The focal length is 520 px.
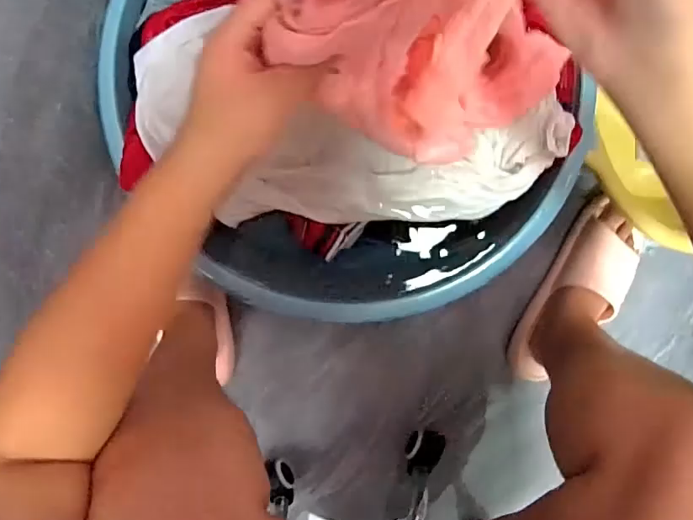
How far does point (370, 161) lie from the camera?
1.398 ft

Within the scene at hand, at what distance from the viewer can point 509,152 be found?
42.8 centimetres

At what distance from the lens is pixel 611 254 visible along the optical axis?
58.9 centimetres

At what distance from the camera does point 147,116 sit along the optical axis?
0.408m

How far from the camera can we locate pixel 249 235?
47.2cm

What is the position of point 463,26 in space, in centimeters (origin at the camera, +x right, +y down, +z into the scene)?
(5.3, -10.1, 20.8)

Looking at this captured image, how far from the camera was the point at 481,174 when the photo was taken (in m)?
0.428

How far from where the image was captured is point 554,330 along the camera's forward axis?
59.4 cm

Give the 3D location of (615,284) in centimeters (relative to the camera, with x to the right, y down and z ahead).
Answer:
(33.8, 3.9, 59.1)

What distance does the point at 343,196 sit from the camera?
0.447m

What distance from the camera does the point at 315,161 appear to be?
427 mm
